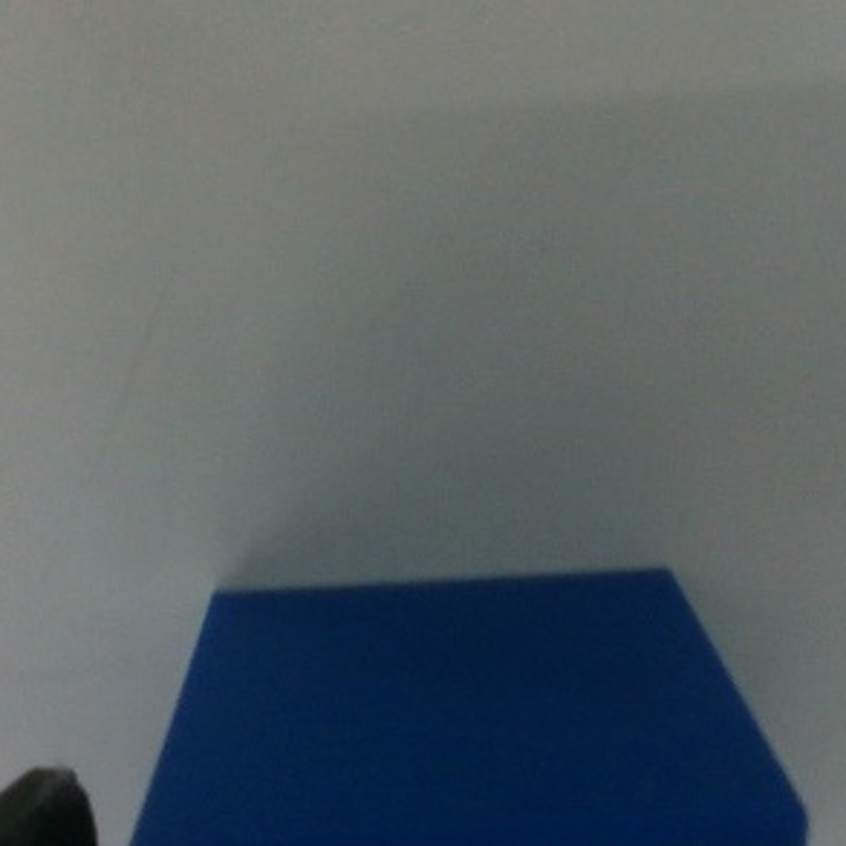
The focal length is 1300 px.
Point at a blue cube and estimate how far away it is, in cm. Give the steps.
Location: (469, 838)
Edge pixels: (145, 805), (798, 805)
Apparent size = 798 − 145 = 653 px
Real size ≈ 5.0 cm
Distance = focal length × real size / apparent size = 1300 × 5.0 / 653 = 10.0 cm
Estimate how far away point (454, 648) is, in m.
0.127
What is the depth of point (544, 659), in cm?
12.4
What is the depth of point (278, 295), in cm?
13.5
